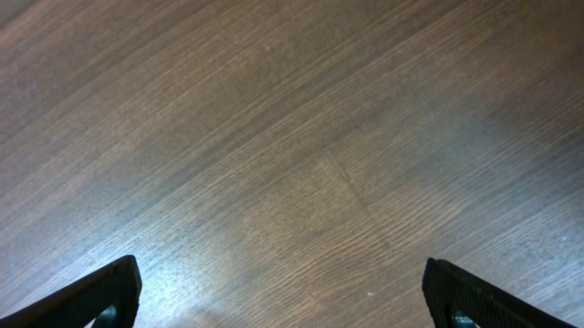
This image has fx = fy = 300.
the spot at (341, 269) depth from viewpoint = 24.4 cm
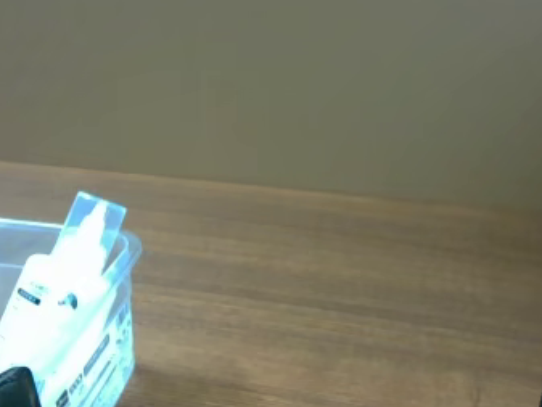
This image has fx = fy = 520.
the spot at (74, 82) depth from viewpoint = 64.8 cm
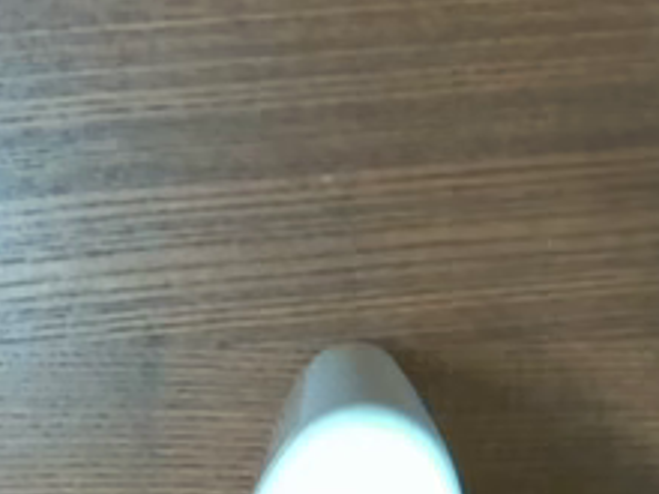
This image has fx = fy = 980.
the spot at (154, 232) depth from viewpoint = 21.9 cm
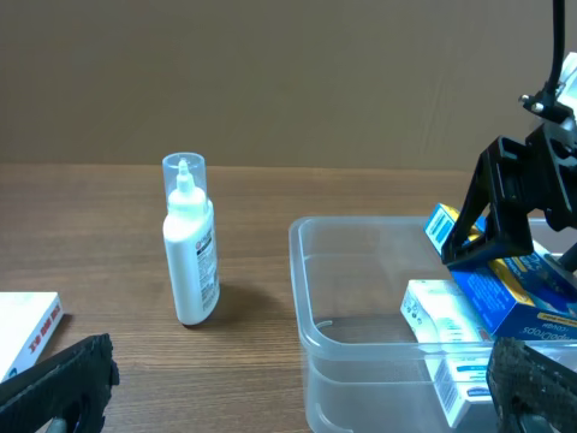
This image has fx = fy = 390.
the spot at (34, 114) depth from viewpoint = 57.7 cm
